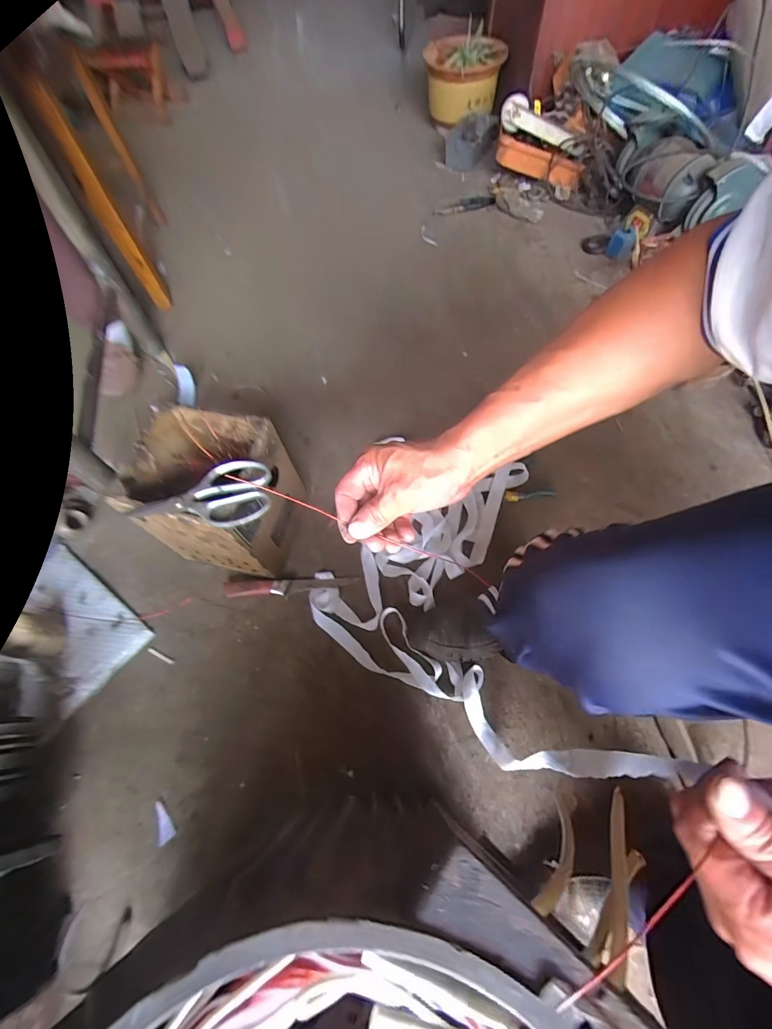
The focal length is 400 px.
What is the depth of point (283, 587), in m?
0.73
